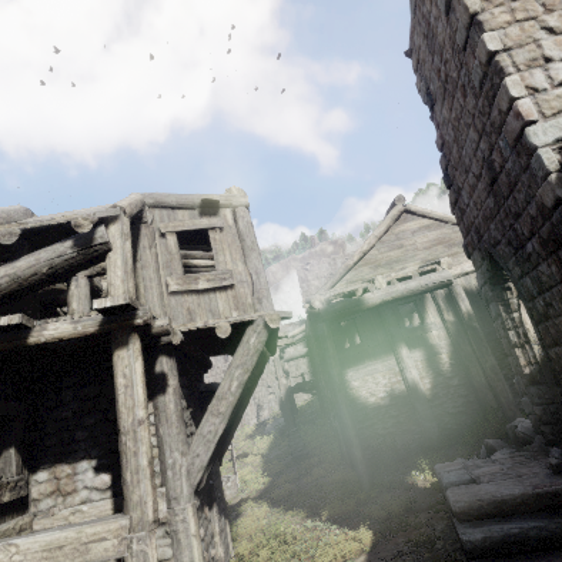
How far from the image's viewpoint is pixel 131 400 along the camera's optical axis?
651 centimetres

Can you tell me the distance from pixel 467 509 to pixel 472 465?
2.90 m

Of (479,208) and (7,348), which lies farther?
(479,208)

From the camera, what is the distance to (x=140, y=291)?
9.13 m

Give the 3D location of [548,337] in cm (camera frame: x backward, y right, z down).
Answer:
(-822, 455, 89)

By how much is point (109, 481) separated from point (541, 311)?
26.1 ft

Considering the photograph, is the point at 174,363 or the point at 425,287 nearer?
the point at 174,363

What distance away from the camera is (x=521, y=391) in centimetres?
1101

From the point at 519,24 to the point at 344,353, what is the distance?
12.2 m

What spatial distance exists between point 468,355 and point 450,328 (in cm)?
105

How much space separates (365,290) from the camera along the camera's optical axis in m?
16.0

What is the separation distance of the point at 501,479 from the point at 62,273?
8.06 metres

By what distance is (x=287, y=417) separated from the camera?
72.0 ft

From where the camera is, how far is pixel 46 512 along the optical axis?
8.08m

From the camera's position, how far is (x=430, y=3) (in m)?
8.69

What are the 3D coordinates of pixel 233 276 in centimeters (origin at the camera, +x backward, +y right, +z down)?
(-940, -100, -15)

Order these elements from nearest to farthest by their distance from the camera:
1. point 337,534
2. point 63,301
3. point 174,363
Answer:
point 174,363
point 337,534
point 63,301

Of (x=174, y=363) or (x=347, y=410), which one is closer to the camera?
(x=174, y=363)

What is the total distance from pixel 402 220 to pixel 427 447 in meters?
8.08

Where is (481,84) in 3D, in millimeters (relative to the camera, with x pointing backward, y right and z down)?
(-7422, 3335, -3301)

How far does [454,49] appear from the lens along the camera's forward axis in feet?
26.8

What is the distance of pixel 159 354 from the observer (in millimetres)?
8809

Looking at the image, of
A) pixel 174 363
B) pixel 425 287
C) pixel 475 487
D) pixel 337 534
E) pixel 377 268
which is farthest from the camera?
pixel 377 268
